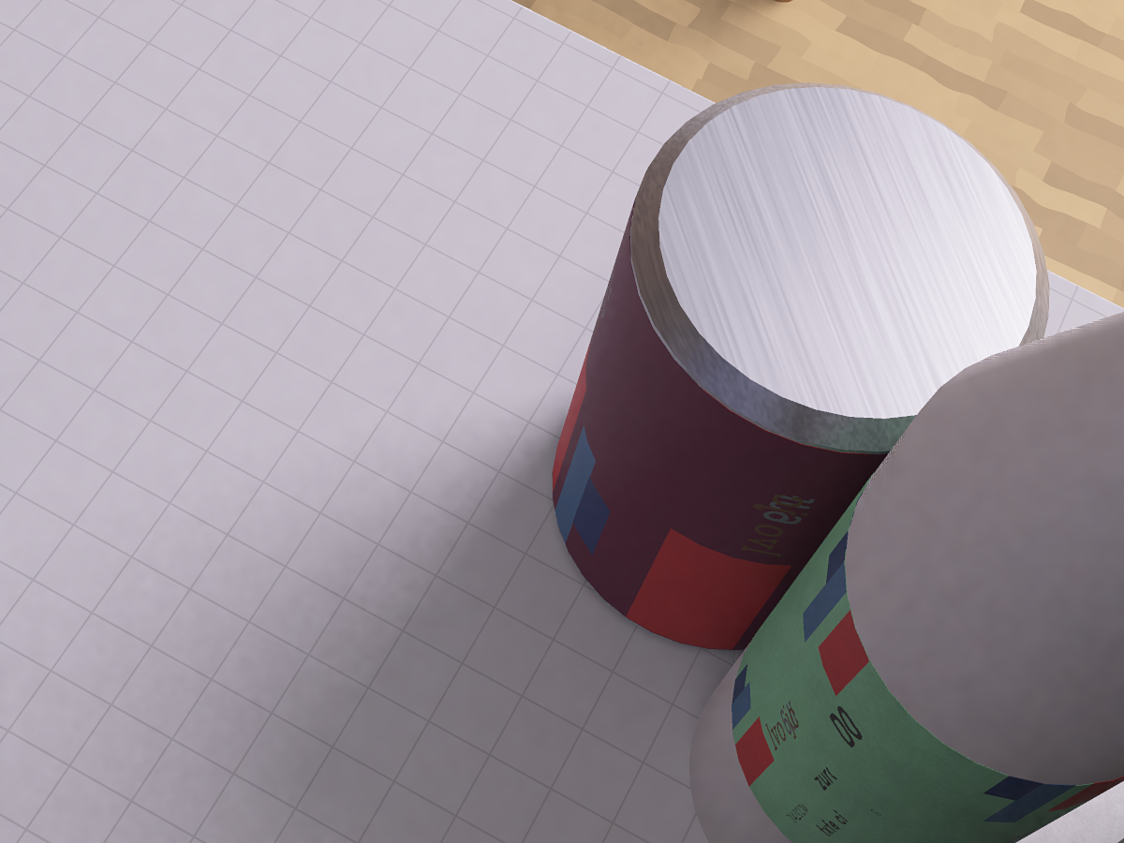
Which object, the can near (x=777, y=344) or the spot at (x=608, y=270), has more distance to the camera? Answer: The spot at (x=608, y=270)
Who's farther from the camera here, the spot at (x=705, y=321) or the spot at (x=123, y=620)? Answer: The spot at (x=123, y=620)
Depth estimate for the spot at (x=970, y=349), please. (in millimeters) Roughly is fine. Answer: 277 millimeters
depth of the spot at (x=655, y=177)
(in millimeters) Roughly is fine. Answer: 287 millimeters
